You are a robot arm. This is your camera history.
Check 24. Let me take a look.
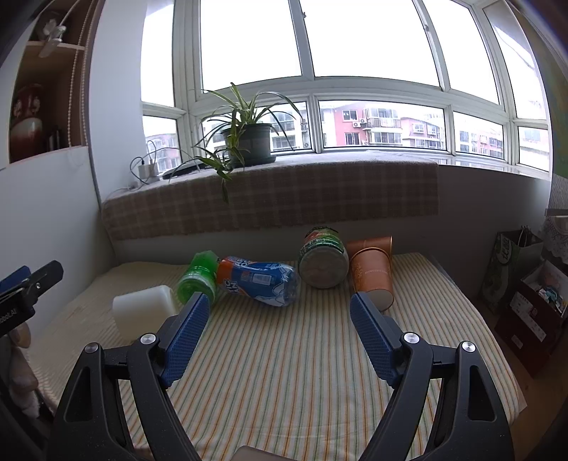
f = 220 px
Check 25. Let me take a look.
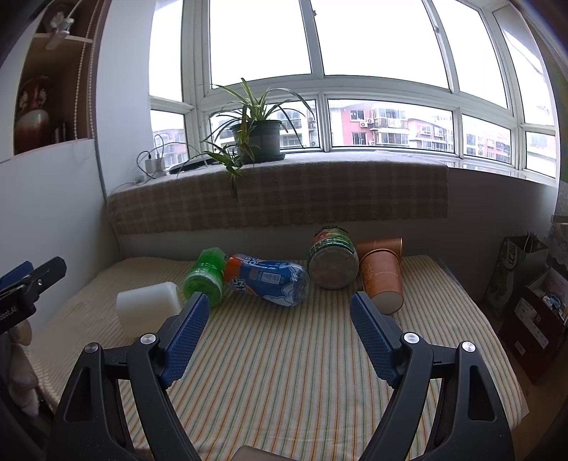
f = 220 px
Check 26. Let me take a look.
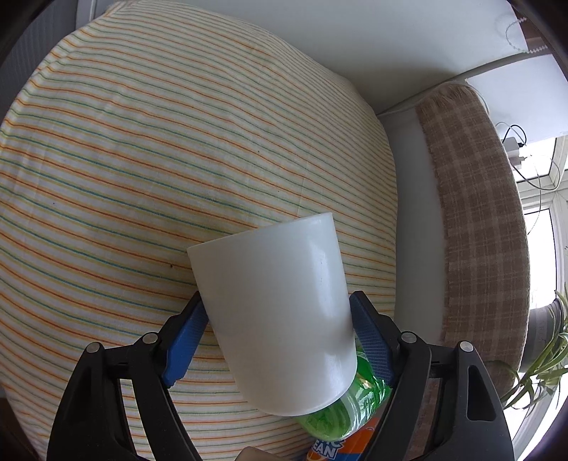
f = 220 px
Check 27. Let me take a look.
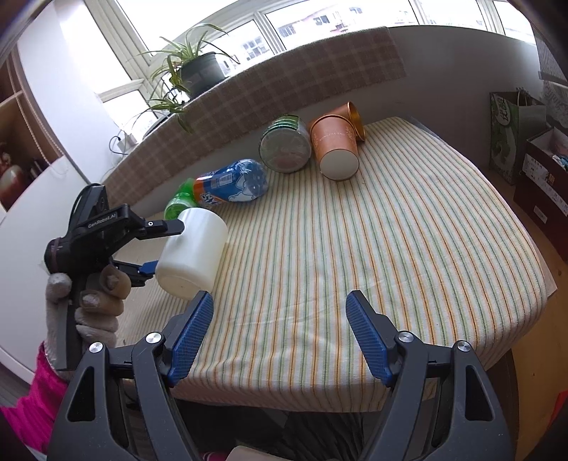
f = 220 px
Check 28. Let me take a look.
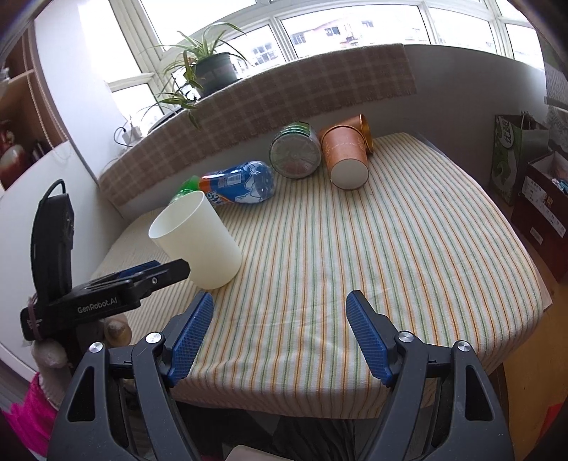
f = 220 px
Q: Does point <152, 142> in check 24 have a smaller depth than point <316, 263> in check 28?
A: no
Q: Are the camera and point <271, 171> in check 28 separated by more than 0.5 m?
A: no
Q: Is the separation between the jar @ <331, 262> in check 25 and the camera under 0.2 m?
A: no
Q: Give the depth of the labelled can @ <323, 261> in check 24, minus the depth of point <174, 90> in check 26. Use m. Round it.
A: 0.21 m
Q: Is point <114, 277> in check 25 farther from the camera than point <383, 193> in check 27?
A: yes
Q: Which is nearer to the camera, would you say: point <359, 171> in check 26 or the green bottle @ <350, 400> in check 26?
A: the green bottle @ <350, 400> in check 26
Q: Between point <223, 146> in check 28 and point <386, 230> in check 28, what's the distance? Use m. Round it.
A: approx. 0.40 m
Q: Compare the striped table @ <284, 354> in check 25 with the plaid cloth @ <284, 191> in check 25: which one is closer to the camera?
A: the striped table
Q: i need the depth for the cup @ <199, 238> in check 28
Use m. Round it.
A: approx. 0.20 m
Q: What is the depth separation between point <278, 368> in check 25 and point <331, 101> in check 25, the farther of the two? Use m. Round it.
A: approx. 0.78 m
